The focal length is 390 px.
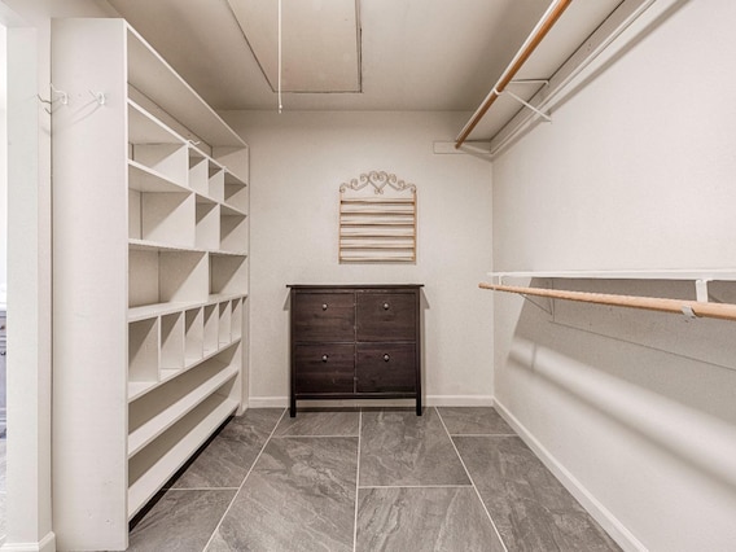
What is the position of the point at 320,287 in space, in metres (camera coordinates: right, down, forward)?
(-0.36, 0.08, 2.99)

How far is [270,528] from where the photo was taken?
5.68ft

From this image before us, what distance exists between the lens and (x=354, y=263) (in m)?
3.34

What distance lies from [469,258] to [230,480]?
7.86 ft

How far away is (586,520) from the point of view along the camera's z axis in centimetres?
172

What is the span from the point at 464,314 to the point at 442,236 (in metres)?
0.70

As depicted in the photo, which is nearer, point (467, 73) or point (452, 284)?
point (467, 73)

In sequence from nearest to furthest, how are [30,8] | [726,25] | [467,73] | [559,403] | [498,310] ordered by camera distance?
[726,25]
[30,8]
[559,403]
[467,73]
[498,310]

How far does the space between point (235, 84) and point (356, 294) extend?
179 cm

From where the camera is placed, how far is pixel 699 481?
120 cm

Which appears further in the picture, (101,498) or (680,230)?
(101,498)

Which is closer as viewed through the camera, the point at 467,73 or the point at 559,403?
the point at 559,403

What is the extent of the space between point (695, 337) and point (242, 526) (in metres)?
1.92

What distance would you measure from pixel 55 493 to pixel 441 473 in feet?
5.88

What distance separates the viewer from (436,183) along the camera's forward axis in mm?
3328

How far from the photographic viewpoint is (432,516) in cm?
179

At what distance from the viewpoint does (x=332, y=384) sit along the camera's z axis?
9.82 feet

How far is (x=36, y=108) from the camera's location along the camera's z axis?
5.02 feet

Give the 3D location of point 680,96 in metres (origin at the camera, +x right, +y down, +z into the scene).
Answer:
(1.04, -0.60, 1.26)

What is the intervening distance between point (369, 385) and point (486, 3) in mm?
2529

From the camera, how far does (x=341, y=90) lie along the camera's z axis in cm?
289

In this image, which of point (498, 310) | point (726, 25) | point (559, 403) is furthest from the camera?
point (498, 310)

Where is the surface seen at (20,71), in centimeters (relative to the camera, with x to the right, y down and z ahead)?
(-134, -79, 152)
